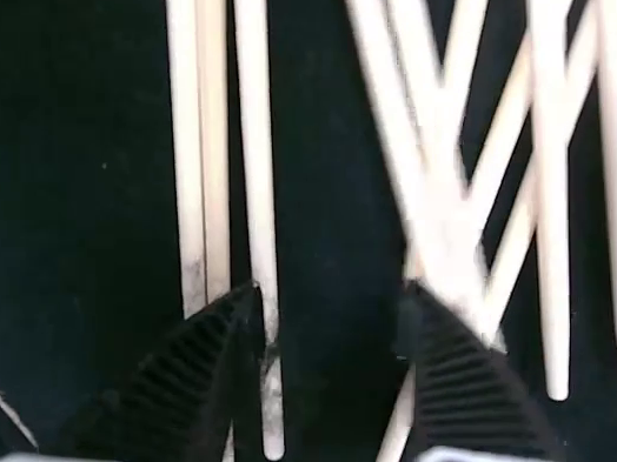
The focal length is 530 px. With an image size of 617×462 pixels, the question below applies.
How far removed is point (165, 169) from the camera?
4.64 inches

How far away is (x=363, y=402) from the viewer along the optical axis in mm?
143

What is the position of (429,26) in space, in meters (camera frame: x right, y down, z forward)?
(0.024, -0.040, 0.106)

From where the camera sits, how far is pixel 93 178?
4.67 inches

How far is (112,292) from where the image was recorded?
0.427 feet

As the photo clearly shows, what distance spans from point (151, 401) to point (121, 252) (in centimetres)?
4.4

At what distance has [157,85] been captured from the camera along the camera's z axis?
0.111 m

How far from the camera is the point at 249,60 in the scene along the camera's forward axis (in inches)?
4.24

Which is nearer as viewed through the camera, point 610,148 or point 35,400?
point 610,148

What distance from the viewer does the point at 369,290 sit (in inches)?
5.10

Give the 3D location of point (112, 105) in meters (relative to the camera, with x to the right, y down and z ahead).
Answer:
(-0.041, -0.027, 0.112)

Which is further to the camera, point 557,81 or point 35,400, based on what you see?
point 35,400

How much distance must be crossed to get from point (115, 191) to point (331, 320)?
60mm

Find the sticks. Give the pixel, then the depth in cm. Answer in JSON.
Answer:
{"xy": [257, 133], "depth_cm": 11.3}

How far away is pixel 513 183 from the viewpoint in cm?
11.9

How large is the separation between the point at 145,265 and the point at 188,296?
13 millimetres

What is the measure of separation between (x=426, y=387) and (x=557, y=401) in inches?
2.66
